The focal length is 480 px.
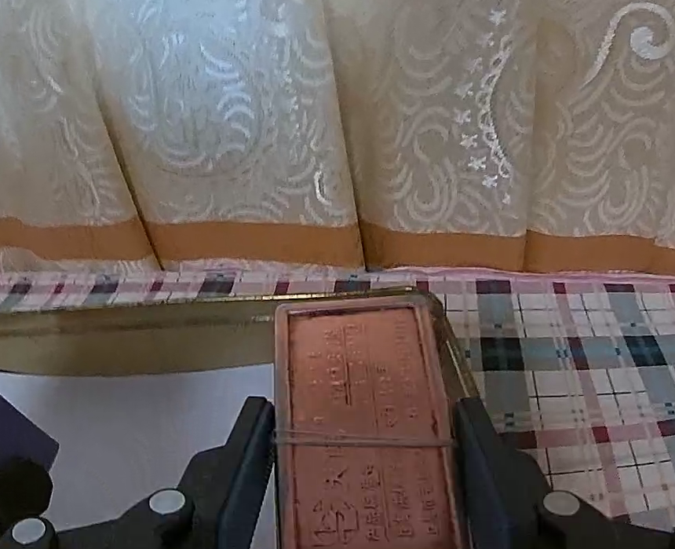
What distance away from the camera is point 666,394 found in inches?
7.68

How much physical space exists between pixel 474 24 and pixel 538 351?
170 mm

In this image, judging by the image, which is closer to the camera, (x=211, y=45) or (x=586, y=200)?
(x=211, y=45)

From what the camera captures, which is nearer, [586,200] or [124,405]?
[124,405]

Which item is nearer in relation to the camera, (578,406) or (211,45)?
(578,406)

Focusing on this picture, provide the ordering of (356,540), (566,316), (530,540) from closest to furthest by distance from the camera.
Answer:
(530,540) → (356,540) → (566,316)

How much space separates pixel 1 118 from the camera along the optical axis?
0.268 meters

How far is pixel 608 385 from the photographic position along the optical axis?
0.207m

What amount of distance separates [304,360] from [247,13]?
0.183m

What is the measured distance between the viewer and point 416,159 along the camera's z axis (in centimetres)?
26.3

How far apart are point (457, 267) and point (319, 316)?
182mm

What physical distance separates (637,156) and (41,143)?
0.375 metres

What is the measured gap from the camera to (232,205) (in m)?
0.294

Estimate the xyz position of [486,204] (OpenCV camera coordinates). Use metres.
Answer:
(0.086, -0.041, 0.271)

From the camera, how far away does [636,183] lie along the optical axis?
0.793 feet

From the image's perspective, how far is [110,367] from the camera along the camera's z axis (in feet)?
0.726

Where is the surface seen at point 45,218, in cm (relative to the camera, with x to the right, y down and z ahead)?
(-22.2, -4.3, 31.8)

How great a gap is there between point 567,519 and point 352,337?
0.072 meters

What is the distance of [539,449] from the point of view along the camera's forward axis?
18.3 centimetres

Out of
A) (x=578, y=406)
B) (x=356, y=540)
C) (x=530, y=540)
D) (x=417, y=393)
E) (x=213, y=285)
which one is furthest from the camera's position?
(x=213, y=285)

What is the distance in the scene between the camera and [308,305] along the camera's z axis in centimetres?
13.3

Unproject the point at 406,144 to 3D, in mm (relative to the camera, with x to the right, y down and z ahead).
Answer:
(38, -72, 259)

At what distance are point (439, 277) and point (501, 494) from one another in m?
0.216
